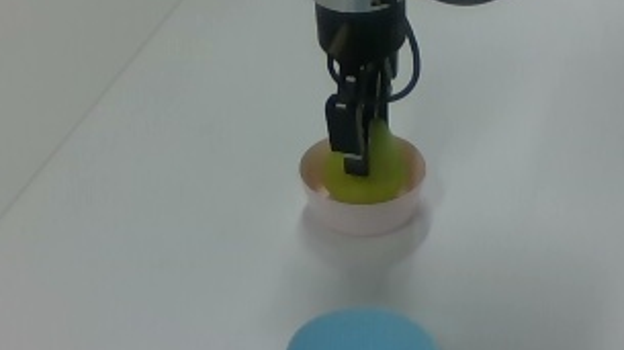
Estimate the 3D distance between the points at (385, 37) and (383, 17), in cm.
2.1
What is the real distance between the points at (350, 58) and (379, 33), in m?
0.03
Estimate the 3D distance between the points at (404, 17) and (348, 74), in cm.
6.4
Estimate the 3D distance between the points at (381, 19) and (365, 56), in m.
0.04
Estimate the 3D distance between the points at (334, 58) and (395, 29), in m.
0.06
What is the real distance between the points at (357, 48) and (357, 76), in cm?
2.8
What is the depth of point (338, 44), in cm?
100.4
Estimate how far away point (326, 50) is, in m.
1.02
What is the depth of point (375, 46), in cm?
99.9
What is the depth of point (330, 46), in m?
1.01
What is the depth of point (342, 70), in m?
1.02
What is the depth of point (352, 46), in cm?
99.9
